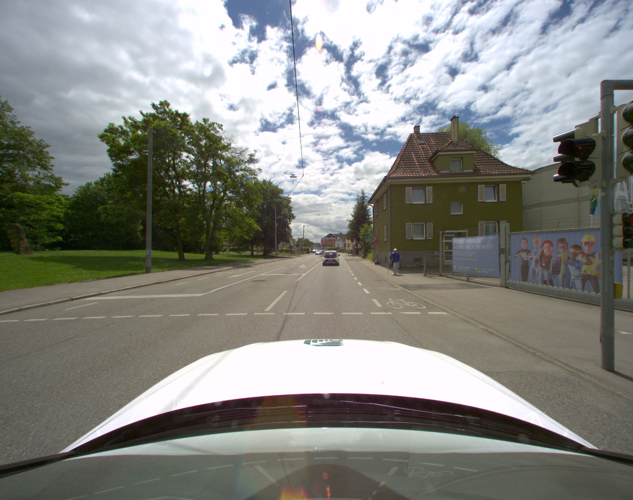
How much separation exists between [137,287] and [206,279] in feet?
11.8

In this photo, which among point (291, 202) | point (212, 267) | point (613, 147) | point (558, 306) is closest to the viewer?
point (613, 147)

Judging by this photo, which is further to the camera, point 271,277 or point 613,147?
point 271,277

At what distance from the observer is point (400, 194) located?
18422mm

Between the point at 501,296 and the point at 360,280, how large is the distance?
5.91 metres

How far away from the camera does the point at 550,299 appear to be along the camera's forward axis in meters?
6.74

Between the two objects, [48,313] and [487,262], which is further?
[487,262]

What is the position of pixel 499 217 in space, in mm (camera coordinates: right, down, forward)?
(13804, -2411, 17769)

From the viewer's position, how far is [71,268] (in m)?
16.4

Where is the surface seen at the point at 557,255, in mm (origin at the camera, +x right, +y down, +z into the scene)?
(7310, 150, 7128)

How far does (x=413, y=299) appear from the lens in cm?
738

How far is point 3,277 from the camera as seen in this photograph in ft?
40.0

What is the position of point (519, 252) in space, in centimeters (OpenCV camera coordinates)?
(720, 8, 835)

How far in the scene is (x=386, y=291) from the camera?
28.6 ft

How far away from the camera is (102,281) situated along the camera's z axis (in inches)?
489

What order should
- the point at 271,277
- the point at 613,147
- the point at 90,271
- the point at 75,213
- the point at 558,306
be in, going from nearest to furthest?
1. the point at 613,147
2. the point at 558,306
3. the point at 271,277
4. the point at 90,271
5. the point at 75,213

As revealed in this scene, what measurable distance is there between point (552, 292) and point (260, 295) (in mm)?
9254

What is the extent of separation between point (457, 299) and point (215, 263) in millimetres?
24078

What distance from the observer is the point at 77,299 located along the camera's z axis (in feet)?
28.5

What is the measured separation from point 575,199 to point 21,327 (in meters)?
38.5

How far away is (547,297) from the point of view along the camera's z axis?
7106mm

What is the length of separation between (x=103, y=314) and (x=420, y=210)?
61.4 ft

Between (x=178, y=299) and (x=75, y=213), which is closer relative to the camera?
(x=178, y=299)
